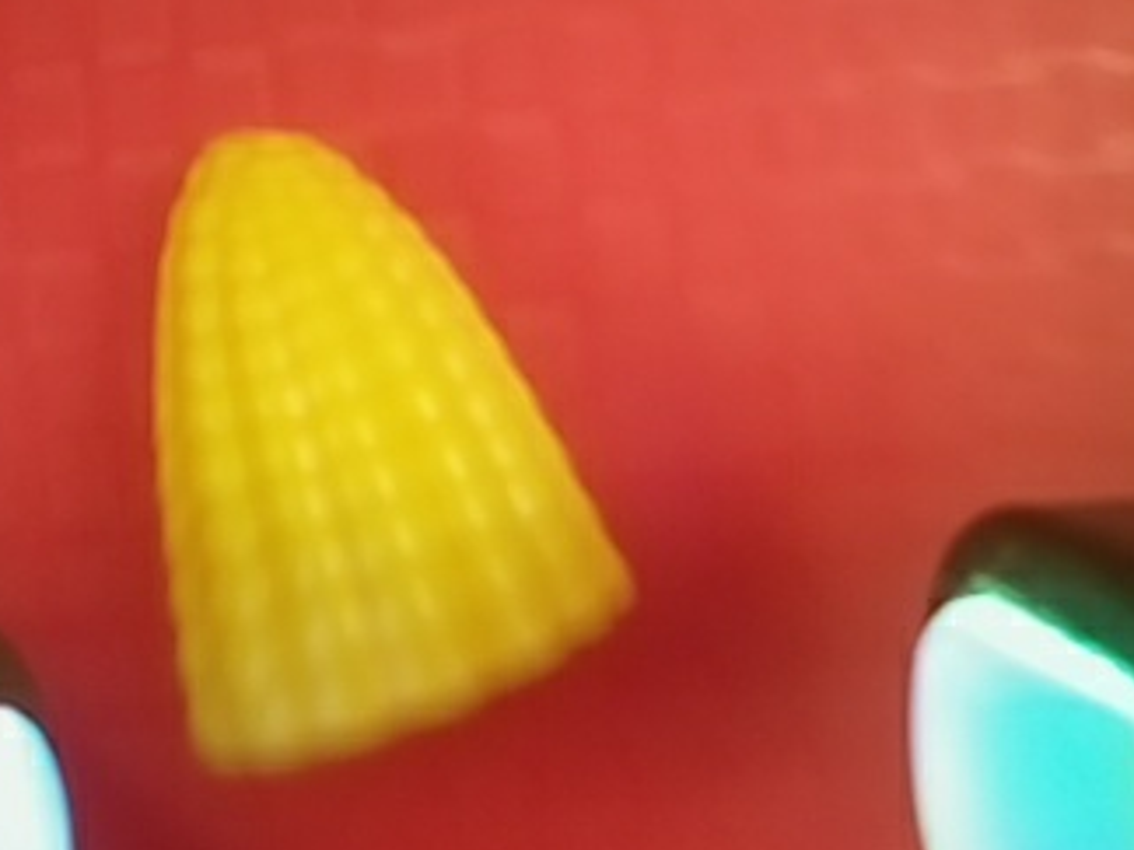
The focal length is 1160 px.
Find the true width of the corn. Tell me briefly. About 1.0 inches across.
